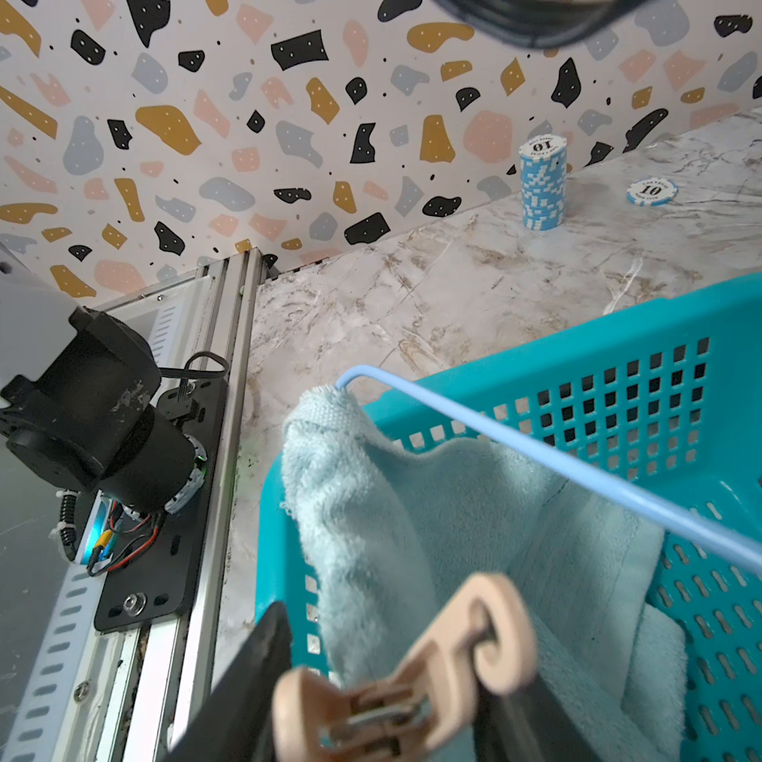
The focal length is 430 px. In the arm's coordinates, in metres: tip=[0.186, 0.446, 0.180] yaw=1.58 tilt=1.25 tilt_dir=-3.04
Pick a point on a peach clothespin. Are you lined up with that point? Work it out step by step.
Peach clothespin: at (439, 660)
Spot straight below the gripper: (467, 730)
Gap right in the picture ~ 0.016 m (as if seen from straight overhead; perspective puts the point's pixel left of the landing spot)
Gap up in the picture ~ -0.013 m (as if seen from straight overhead; perspective puts the point's pixel above the landing spot)
Picture right, in the arm's axes = (cos(yaw), sin(yaw)) = (cos(1.58), sin(1.58)) = (-0.009, 1.000)
Picture up, in the arm's axes = (-sin(yaw), cos(yaw)) = (-1.000, -0.009)
Move = gap right * picture right + gap up * picture up = 0.016 * (-0.009, 1.000) + (-0.013) * (-1.000, -0.009) = (0.013, 0.016) m
New position = tip + move = (0.186, 0.446) + (0.013, 0.016) = (0.199, 0.462) m
Length of the move = sqrt(0.013**2 + 0.016**2) = 0.021 m
Lined up (within 0.02 m)? 0.021 >= 0.02, so no
